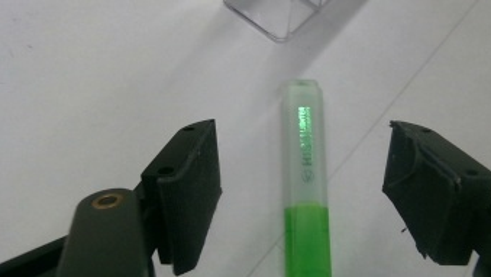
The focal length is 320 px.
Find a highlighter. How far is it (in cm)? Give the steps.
Location: (306, 180)
Edge pixels: (284, 182), (326, 181)
Span in the image = √((326 − 284)² + (182 − 181)²) = 42 px
Physical span ≈ 2.4 cm
Distance = focal length × physical span / span in the image = 320 × 2.4 / 42 = 18.3 cm
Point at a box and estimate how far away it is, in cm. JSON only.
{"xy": [283, 16], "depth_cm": 22.3}
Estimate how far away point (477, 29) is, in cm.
23.1
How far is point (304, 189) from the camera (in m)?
0.172
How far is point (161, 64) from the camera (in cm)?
20.5
